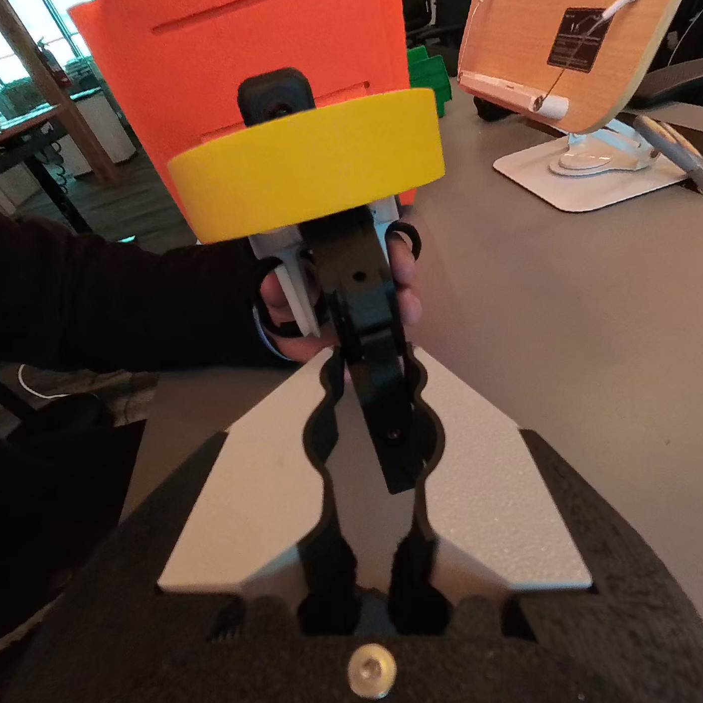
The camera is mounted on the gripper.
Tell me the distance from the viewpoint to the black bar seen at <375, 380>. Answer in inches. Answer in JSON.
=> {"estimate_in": 5.1}
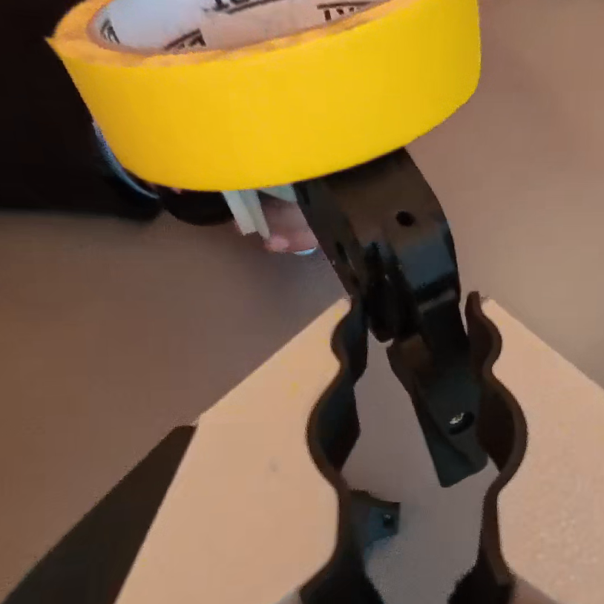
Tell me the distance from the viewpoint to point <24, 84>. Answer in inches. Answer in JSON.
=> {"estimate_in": 13.0}
